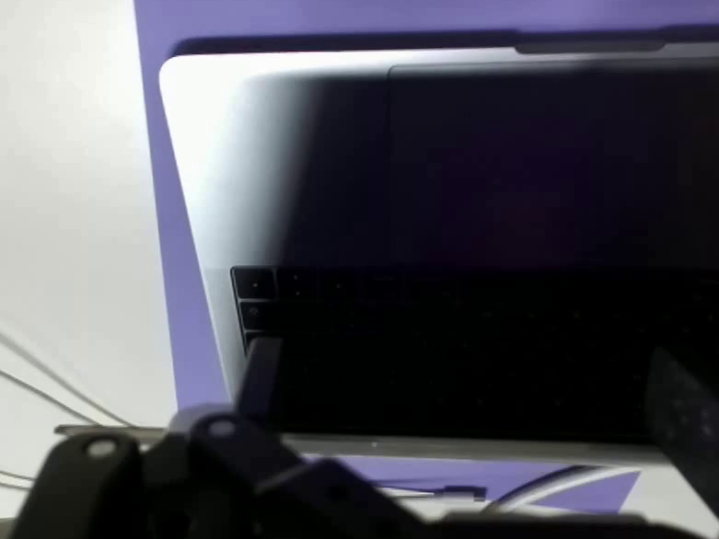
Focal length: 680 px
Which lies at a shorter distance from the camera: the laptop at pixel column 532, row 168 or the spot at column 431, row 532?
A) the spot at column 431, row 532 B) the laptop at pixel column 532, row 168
A
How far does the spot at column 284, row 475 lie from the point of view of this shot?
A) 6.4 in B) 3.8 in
B
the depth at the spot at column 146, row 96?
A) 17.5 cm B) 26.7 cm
B
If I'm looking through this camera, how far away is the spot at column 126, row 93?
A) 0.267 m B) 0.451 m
A
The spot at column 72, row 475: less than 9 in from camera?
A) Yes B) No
A
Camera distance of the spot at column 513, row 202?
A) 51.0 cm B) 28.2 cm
B
